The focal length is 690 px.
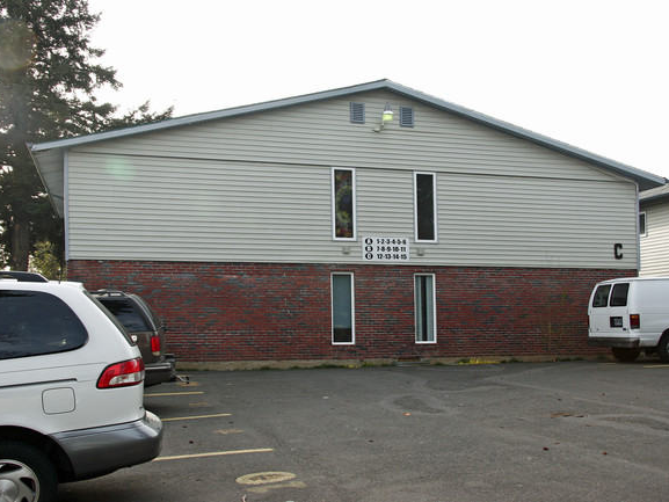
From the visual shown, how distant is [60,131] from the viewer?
3599cm

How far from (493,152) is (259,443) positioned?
14.2m

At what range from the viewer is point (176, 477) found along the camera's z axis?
633 centimetres

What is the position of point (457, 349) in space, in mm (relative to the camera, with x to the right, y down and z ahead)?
(3399, 2725, 19003)

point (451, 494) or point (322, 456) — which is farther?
point (322, 456)

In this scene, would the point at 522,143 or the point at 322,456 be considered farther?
the point at 522,143

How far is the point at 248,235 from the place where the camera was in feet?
57.7

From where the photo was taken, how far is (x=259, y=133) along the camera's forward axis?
1801 cm

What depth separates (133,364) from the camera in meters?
5.11

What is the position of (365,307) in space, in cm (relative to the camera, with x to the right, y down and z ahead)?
(83, 151, 1827)

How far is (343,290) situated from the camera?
18.3 metres

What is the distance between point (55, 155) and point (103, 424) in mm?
13471

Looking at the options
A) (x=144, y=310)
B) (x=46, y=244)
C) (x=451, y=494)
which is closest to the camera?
(x=451, y=494)

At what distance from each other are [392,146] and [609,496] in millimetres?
14305

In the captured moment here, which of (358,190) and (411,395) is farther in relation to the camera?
(358,190)

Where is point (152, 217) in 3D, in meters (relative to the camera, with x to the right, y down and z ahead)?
(-4.49, -0.83, 16.95)

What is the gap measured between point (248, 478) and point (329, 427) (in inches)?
106

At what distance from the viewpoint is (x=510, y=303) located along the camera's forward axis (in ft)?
64.3

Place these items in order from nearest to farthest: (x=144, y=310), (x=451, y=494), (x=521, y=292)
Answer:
(x=451, y=494)
(x=144, y=310)
(x=521, y=292)

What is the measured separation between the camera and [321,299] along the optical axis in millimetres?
17953

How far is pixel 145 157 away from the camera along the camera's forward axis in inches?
674

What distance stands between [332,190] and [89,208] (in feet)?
20.1

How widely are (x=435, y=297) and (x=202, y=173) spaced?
7.09 metres
